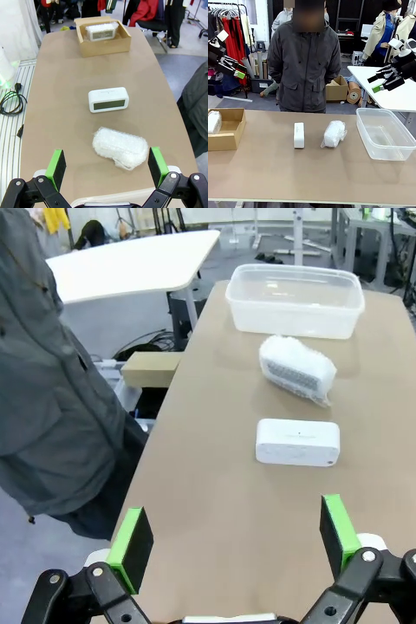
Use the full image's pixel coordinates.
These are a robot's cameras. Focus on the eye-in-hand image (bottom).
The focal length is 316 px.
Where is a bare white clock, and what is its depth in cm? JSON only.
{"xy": [297, 443], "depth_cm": 47.9}
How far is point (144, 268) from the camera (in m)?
1.089
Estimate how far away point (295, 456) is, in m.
0.506
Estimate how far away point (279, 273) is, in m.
0.791
